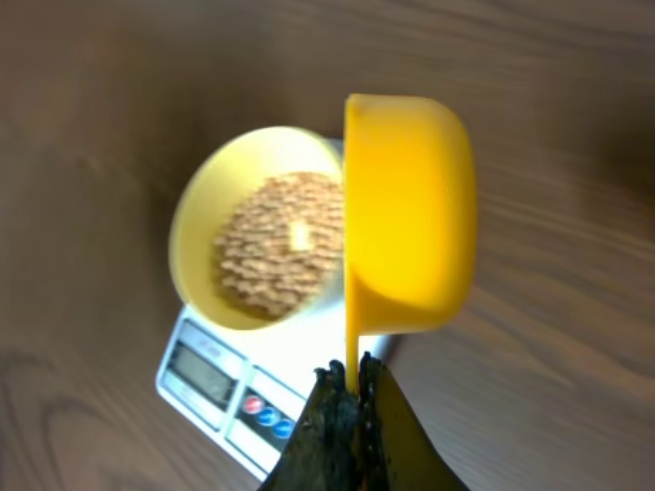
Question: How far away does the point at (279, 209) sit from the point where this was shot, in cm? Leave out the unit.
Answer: 29.8

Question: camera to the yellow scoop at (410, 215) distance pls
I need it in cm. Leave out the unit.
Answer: 9.2

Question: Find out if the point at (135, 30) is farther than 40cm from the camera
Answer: yes

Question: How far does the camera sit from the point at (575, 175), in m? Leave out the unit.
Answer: 0.268

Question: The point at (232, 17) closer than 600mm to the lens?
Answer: yes

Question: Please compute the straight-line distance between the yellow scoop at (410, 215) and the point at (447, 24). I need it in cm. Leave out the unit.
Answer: 30.2

